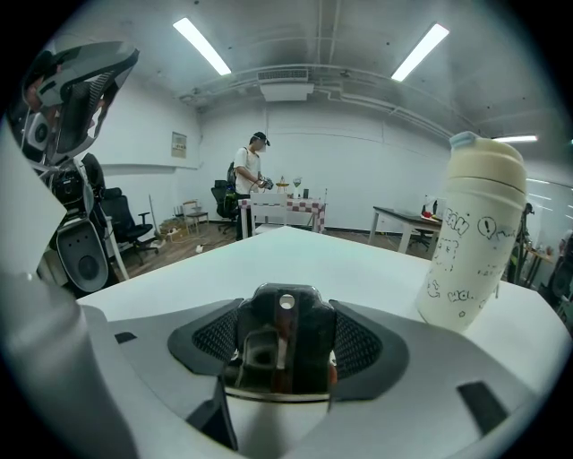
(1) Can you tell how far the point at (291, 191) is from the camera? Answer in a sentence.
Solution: From the lens, the point at (291, 191) is about 2814 millimetres away.
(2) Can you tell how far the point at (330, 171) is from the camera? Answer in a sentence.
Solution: From the lens, the point at (330, 171) is about 2616 millimetres away.
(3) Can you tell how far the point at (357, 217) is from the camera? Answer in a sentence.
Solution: From the lens, the point at (357, 217) is about 2850 millimetres away.
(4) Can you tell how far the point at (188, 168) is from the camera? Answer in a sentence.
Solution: From the lens, the point at (188, 168) is about 2524 millimetres away.
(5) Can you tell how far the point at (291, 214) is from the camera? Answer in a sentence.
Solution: From the lens, the point at (291, 214) is about 2979 millimetres away.
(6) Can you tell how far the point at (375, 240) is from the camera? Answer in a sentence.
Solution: From the lens, the point at (375, 240) is about 2491 millimetres away.
